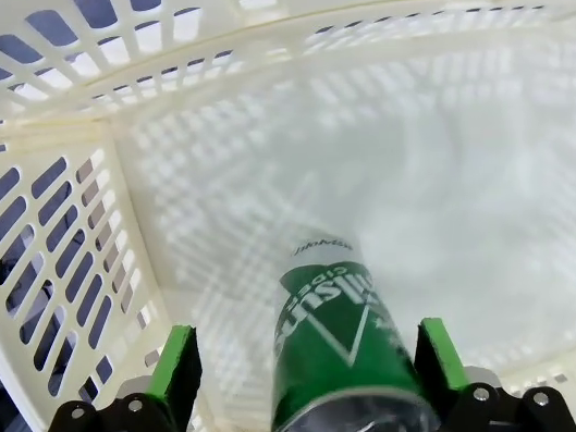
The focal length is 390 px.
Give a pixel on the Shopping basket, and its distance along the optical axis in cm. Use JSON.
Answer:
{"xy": [59, 270], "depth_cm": 14.7}

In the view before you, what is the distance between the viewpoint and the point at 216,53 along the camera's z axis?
13.7 cm

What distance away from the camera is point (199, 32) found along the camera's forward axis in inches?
4.18

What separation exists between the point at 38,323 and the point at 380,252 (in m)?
0.180

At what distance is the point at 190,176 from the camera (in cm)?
21.9

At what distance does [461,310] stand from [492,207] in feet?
0.226

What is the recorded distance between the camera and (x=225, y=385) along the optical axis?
249 millimetres

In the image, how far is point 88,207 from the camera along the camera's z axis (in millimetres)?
181

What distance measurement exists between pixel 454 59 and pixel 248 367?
0.745 ft

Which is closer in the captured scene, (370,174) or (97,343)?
(97,343)

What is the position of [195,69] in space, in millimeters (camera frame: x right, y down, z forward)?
(-45, -70, 177)

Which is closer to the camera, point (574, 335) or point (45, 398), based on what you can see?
point (45, 398)

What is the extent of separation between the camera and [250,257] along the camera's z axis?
228 mm

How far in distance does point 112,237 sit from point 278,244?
9.3 cm

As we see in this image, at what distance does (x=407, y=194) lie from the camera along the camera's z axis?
216 millimetres

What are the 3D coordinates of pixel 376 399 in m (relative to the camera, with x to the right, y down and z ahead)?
(0.024, 0.050, 0.098)

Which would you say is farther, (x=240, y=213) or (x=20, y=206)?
(x=240, y=213)

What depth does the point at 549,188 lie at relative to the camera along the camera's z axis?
210mm
